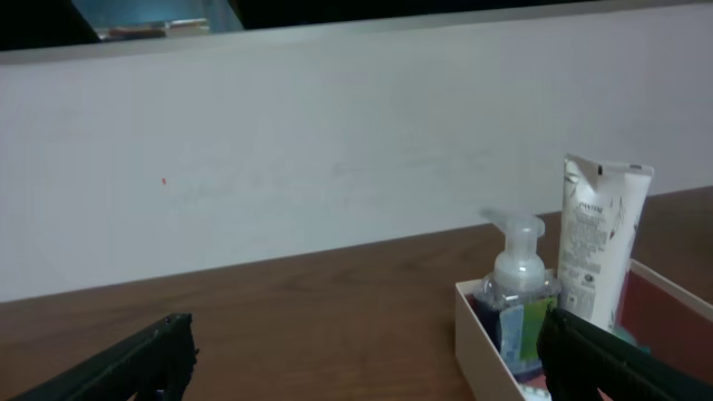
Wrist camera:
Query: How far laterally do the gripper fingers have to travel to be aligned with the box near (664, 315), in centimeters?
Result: 28.7 centimeters right.
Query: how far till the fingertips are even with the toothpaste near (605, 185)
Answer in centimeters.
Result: 20.2 centimeters.
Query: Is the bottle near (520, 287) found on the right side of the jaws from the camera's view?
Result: Yep.
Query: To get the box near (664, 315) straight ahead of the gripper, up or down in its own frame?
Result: Down.
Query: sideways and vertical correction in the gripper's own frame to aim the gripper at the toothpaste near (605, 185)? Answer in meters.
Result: 0.203 meters right and 0.046 meters down.
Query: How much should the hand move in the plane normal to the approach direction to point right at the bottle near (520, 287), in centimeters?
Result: 14.1 centimeters right and 13.3 centimeters down.
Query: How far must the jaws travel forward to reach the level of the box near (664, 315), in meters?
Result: 0.185 meters.
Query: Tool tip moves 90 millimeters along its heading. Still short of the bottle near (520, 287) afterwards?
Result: Yep.
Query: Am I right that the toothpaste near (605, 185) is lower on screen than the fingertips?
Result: Nope.
